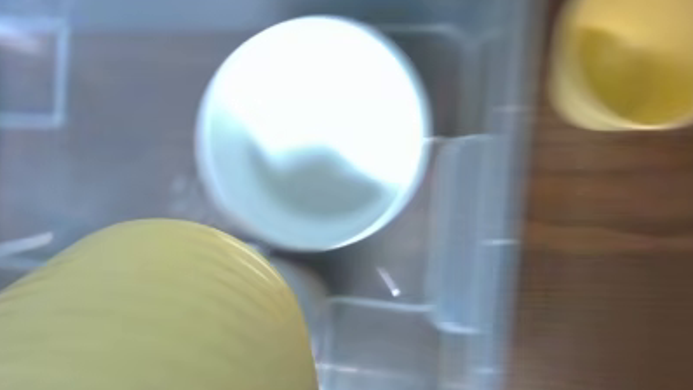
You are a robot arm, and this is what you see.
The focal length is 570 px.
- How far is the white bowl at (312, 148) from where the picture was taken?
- around 33.9 centimeters
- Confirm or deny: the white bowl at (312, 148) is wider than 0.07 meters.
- yes
